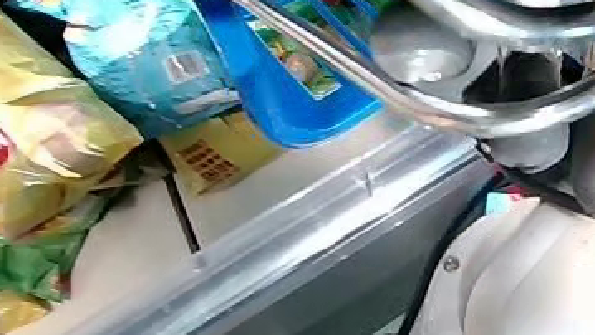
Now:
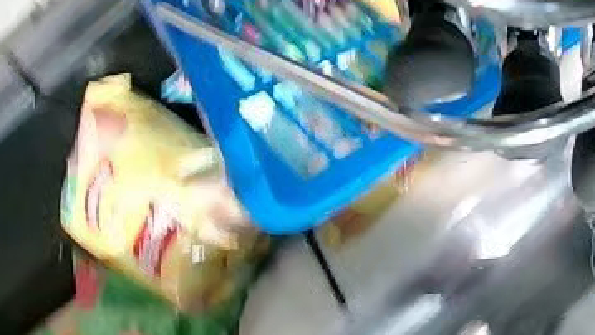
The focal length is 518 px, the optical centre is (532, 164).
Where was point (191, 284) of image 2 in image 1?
[19, 212]
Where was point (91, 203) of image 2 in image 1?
out of view
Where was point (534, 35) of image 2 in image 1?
moved
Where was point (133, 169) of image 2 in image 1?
out of view
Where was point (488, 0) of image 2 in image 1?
moved
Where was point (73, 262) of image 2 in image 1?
out of view
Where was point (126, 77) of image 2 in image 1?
out of view
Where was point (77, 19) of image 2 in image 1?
out of view
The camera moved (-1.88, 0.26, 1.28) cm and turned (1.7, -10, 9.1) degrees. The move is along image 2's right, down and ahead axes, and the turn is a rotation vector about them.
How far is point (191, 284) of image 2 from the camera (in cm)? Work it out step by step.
Same point in image 1: (19, 212)
Lens distortion: small
With the camera's turn undone = (19, 212) rotated by (-1.7, 10, -9.1) degrees = (183, 284)
Disparity in x = 183 - 191 = -8 px, too small to triangulate
Depth: about 52.8 cm
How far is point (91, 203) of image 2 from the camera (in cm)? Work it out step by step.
Same point in image 1: out of view, so can't triangulate
Depth: about 50.6 cm
